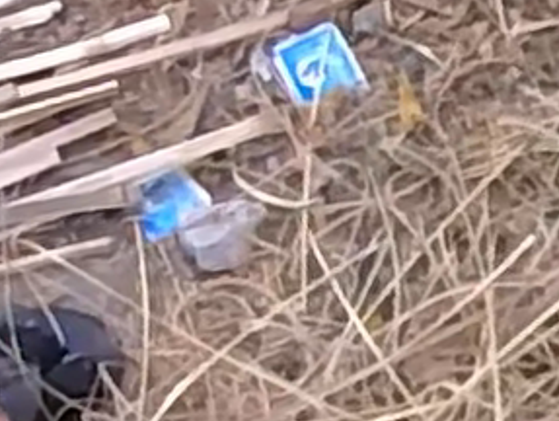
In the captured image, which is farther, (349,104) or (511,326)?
(349,104)

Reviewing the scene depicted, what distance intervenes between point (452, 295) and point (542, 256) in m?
0.087

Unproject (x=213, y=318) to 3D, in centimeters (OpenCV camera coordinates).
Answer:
(-4.9, 8.0, 92.4)

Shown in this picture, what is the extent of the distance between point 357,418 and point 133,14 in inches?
15.56

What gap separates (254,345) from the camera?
0.907 meters

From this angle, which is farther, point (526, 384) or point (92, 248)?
point (92, 248)

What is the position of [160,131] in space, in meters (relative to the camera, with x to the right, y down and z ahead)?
(-0.096, -0.064, 1.013)

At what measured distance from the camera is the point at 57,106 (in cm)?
100.7

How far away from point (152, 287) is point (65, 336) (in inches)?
3.06

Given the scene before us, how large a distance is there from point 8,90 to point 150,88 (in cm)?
11.6

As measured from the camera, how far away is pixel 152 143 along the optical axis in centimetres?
100.9

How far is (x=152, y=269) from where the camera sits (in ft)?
3.128

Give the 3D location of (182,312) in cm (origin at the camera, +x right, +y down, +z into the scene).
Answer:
(-7.2, 7.6, 92.8)

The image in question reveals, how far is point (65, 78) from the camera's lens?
3.338 ft

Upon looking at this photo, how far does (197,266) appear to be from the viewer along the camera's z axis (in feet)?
3.131

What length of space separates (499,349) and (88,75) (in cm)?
39.9

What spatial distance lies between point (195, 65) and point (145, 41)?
0.156 feet

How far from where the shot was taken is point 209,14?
3.409 ft

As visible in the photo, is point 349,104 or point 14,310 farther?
point 349,104

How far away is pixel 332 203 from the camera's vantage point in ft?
3.195

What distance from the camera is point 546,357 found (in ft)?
2.927
